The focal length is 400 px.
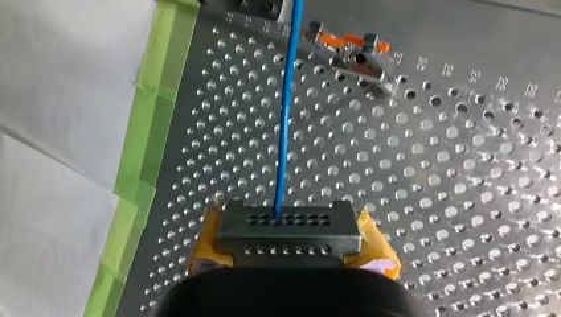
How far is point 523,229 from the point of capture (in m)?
0.30

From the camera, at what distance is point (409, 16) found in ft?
1.05

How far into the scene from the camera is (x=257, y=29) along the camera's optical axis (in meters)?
0.36

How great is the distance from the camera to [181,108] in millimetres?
397

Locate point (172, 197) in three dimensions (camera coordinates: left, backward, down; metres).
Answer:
(0.112, -0.408, 0.028)

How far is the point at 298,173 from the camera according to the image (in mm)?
360

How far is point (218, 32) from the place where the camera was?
0.38m

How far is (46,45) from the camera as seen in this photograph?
460 millimetres

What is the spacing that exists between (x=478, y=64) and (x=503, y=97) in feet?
0.10

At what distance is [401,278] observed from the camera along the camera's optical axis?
1.093ft

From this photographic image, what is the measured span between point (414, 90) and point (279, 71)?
11.8 cm

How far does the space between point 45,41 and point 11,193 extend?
19.4 centimetres

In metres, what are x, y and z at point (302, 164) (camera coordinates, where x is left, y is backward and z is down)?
(-0.018, -0.357, -0.005)

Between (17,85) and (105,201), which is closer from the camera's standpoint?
(105,201)

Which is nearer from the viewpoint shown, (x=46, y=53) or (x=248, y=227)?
(x=248, y=227)

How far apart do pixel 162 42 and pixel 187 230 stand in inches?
7.51

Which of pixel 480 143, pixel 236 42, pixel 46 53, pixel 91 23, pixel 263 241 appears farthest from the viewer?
pixel 46 53
